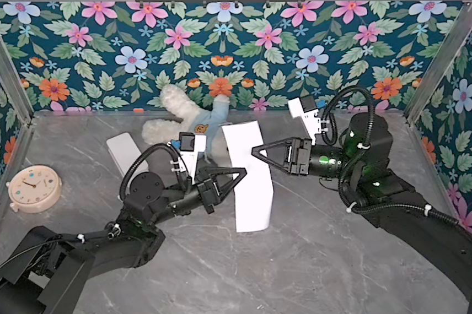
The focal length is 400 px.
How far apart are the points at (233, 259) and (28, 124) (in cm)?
75.6
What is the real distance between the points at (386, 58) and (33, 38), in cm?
95.0
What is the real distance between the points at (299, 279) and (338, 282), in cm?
8.7
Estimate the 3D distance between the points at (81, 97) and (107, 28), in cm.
26.2
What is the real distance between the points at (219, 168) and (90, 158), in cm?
50.0
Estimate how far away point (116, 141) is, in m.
1.094
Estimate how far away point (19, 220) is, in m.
1.000
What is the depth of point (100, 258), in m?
0.552
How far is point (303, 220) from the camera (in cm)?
100.5
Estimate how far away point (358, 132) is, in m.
0.625
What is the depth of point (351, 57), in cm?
112.0
